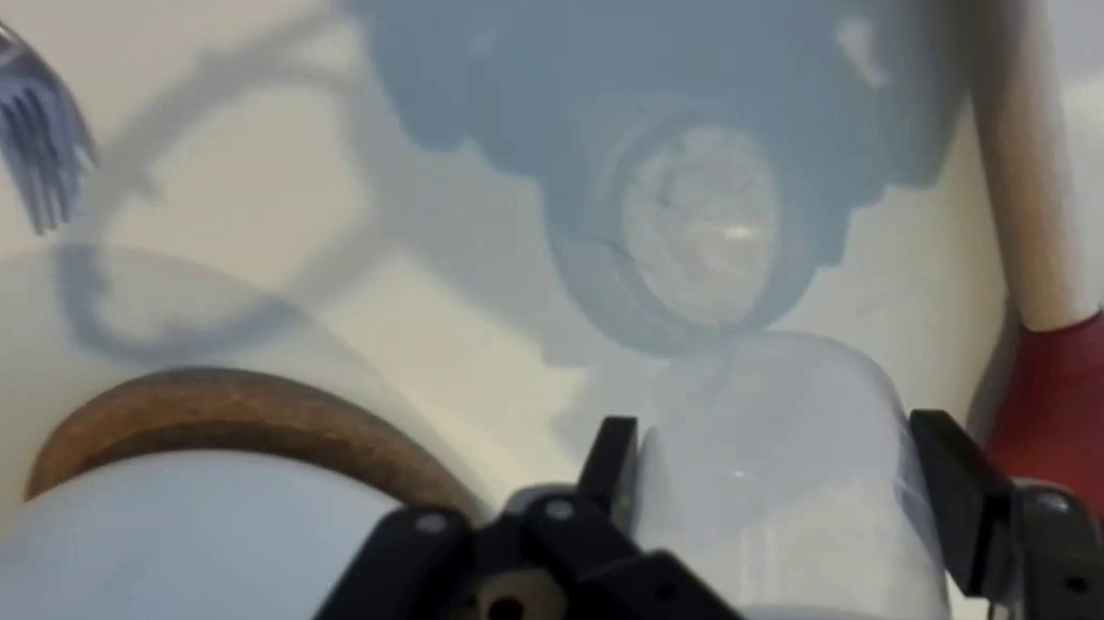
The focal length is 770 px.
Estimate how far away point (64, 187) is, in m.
0.23
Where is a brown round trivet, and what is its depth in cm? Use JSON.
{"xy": [198, 407], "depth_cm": 25.2}
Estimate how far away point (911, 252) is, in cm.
21.9
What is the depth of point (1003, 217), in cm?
20.8
